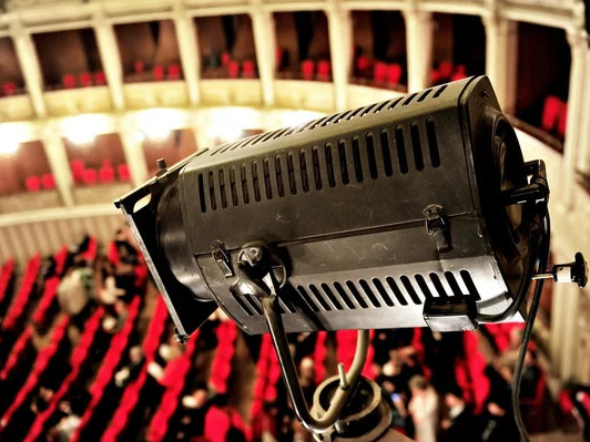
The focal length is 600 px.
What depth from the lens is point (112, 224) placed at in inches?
517

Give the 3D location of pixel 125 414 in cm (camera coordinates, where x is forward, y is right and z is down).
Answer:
(677, -193, 222)

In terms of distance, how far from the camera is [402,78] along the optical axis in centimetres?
992

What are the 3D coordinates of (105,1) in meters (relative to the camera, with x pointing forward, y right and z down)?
(11.53, -3.68, -4.27)

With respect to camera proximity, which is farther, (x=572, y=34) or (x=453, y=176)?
(x=572, y=34)

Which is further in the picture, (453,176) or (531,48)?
(531,48)

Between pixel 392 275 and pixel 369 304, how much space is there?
134 mm

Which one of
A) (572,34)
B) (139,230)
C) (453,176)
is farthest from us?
(572,34)

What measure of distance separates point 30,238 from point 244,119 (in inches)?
229

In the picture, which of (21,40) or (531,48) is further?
(21,40)

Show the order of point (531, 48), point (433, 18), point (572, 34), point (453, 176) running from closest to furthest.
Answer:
point (453, 176) < point (572, 34) < point (531, 48) < point (433, 18)

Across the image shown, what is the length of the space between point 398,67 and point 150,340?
5.64m

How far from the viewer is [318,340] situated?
773cm

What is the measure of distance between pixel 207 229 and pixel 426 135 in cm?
60

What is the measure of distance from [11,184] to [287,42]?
23.3ft

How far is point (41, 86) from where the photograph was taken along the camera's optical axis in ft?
41.1

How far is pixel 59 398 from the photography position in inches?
296

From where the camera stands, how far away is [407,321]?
56.1 inches

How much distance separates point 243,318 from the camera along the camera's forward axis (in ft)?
5.32

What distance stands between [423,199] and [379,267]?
0.19 metres

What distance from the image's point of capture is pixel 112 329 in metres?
9.11

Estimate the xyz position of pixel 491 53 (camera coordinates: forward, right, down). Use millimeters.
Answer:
(6891, 2261, -1924)

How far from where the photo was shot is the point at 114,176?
13201 millimetres
